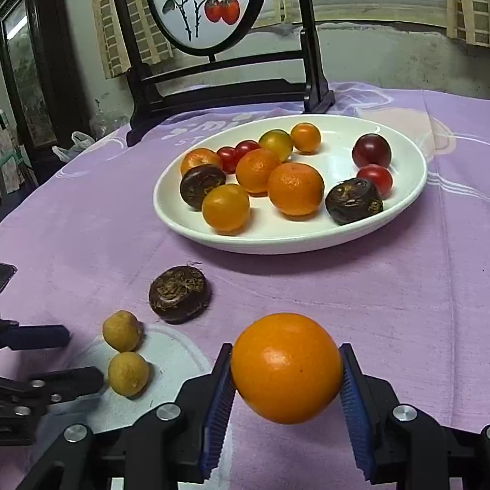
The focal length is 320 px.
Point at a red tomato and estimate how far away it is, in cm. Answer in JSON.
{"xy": [373, 172], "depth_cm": 25.0}
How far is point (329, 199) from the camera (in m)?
0.237
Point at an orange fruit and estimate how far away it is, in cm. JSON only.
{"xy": [287, 371], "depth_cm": 9.4}
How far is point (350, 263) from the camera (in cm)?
22.4
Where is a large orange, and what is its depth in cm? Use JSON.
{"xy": [255, 165], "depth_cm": 27.3}
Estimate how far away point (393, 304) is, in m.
0.194
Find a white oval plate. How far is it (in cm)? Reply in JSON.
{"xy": [296, 238], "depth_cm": 19.5}
